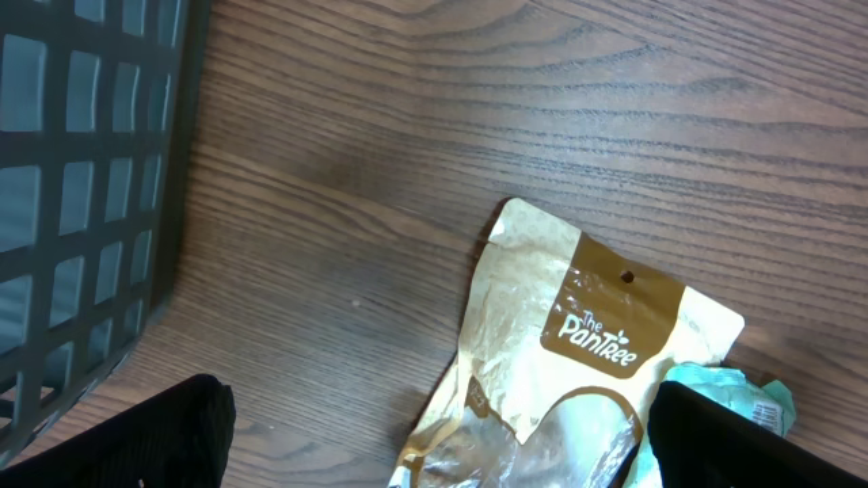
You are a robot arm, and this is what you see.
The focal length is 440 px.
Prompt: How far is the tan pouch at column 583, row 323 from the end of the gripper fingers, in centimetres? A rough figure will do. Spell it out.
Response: Fifteen centimetres.

